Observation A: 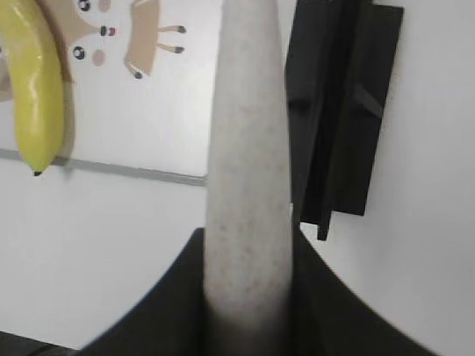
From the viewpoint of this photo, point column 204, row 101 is 34.0cm away.
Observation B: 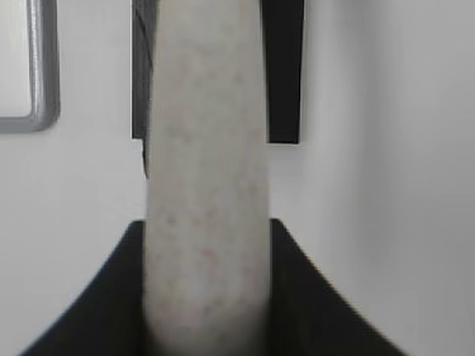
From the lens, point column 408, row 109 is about 28.7cm away.
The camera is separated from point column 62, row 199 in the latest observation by 30.4cm.
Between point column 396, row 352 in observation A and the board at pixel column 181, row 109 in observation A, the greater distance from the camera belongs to the board at pixel column 181, row 109 in observation A.
